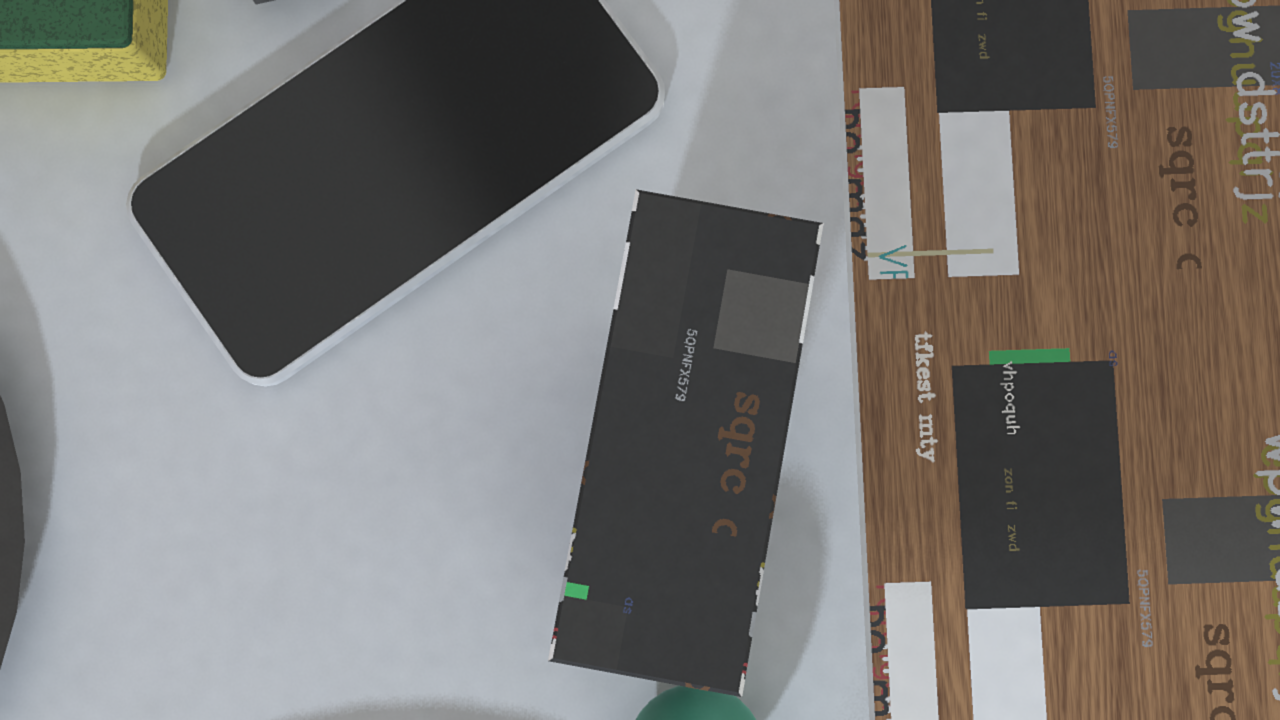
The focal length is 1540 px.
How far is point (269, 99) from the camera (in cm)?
46.8
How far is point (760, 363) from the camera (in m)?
0.29
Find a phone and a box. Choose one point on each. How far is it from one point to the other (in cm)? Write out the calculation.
Phone: at (385, 167), depth ≈ 46.6 cm
Box: at (687, 444), depth ≈ 28.7 cm
Gap in the image plane ≈ 11.3 cm
Depth gap = 46.6 − 28.7 = 17.9 cm
Distance = √(gap in the image plane² + depth gap²) = √(11.3² + 17.9²) = 21.2 cm
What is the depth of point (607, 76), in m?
0.47
